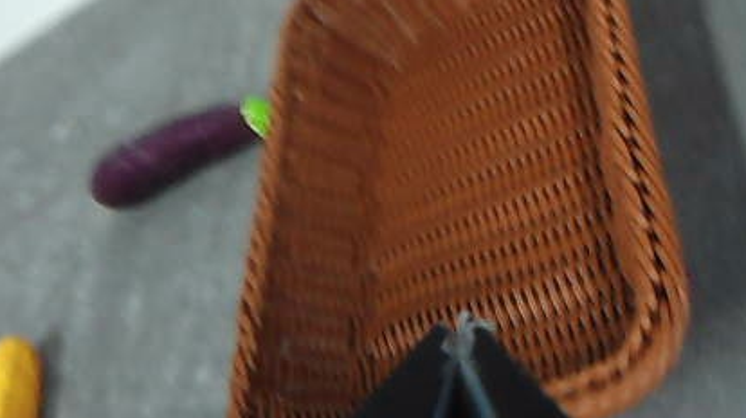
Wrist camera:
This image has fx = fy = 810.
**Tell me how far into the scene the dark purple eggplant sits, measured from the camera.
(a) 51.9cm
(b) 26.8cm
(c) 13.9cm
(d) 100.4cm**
a

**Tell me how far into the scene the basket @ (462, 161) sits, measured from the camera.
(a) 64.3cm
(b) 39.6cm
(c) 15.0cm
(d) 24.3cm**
b

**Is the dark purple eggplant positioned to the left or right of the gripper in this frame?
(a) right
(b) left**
b

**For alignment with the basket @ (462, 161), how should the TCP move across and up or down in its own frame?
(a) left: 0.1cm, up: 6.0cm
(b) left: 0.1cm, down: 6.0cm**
b

